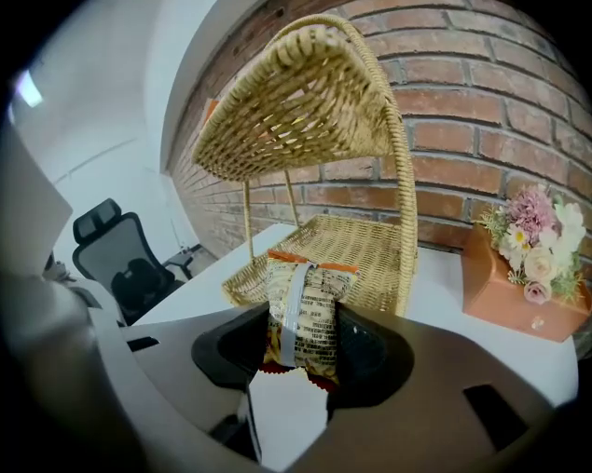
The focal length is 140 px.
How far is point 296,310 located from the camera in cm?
7.9

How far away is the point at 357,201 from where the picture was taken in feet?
0.94

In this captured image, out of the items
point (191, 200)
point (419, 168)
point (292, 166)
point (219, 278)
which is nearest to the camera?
point (292, 166)

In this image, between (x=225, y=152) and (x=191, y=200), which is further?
(x=191, y=200)

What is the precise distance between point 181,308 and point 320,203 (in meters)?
0.40

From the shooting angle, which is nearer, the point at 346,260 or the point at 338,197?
the point at 346,260

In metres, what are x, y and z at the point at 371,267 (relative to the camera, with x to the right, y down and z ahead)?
(0.121, 0.050, 0.206)

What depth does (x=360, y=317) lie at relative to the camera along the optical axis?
0.07 m

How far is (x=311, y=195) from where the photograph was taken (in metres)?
0.36

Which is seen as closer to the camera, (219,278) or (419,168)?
(419,168)

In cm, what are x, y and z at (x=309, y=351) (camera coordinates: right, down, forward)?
(0.8, 7.1, 7.3)

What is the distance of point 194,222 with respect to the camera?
1.71 meters

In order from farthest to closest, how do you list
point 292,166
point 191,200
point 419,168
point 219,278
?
point 191,200, point 219,278, point 419,168, point 292,166

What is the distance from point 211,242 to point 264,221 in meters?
1.31

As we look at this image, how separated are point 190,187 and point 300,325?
1496mm

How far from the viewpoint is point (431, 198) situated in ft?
0.61

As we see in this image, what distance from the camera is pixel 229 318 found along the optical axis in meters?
0.06

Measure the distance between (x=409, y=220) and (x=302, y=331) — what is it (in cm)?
9.0

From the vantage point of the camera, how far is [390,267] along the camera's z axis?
19.1 cm

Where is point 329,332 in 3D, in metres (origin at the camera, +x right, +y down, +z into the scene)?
(0.020, 0.060, 0.076)

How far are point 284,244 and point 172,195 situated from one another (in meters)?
2.57

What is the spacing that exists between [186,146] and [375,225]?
1229 mm

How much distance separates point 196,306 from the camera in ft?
0.76
